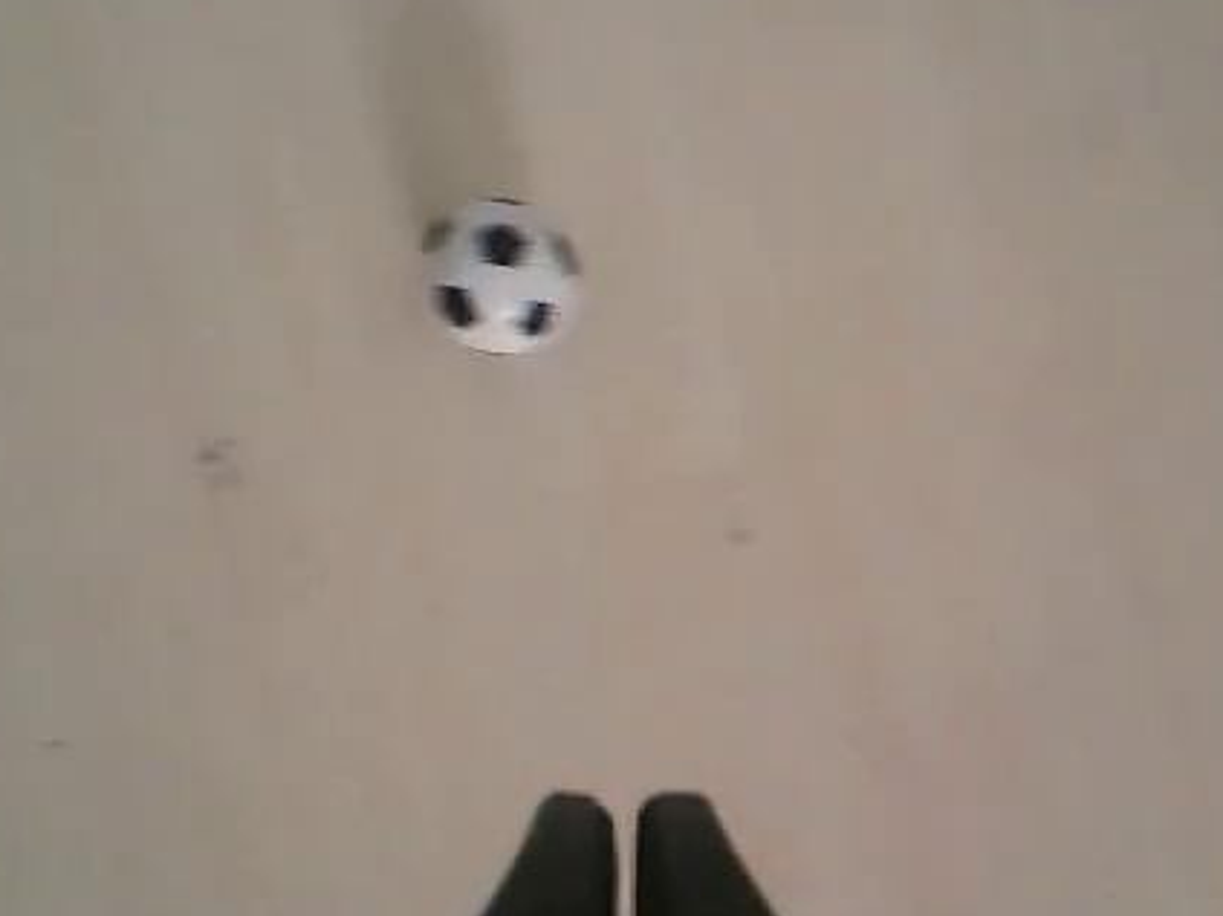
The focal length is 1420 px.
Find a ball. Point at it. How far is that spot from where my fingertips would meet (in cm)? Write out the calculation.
Where the fingertips would meet: at (643, 895), depth ≈ 12.0 cm
Ball: at (501, 264), depth ≈ 31.0 cm
Ahead = object depth − fingertip depth = 31.0 − 12.0 = 19.0 cm
Right of the fingertips ≈ -3.2 cm
Down from the fingertips ≈ -8.7 cm
Total distance = √(ahead² + right² + down²) = √(19.0² + (-3.2)² + (-8.7)²) = 21.1 cm
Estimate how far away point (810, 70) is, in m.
0.37
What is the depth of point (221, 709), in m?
0.32
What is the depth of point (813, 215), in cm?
37.0
